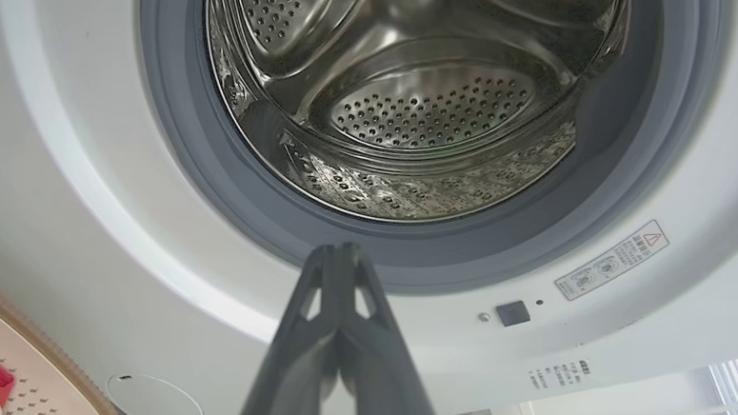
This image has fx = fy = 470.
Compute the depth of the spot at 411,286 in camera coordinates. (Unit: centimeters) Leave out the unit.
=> 37.9
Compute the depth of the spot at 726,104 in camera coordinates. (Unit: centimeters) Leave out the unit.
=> 27.9
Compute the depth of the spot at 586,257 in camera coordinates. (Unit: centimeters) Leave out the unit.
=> 35.0
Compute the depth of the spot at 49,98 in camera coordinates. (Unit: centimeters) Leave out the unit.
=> 31.6
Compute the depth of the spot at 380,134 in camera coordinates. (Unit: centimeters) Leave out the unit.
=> 77.4
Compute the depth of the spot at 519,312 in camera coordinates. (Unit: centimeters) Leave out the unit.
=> 38.5
